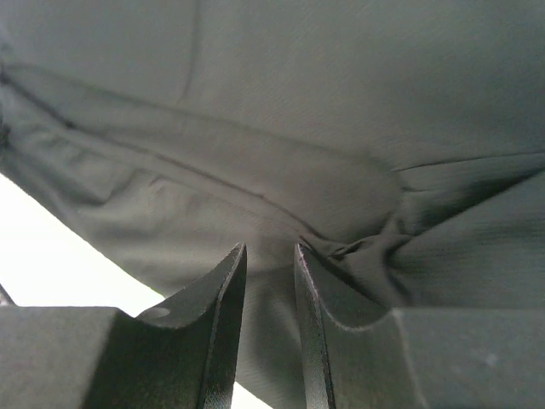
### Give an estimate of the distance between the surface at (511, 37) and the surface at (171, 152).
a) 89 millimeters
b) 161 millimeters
b) 161 millimeters

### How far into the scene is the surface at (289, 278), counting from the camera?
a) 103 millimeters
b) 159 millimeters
b) 159 millimeters

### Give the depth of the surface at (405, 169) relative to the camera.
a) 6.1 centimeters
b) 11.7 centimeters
b) 11.7 centimeters

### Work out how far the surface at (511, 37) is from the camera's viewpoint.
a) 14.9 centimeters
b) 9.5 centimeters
b) 9.5 centimeters

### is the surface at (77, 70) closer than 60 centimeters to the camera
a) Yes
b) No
a) Yes

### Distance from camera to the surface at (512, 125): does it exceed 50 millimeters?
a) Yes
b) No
a) Yes

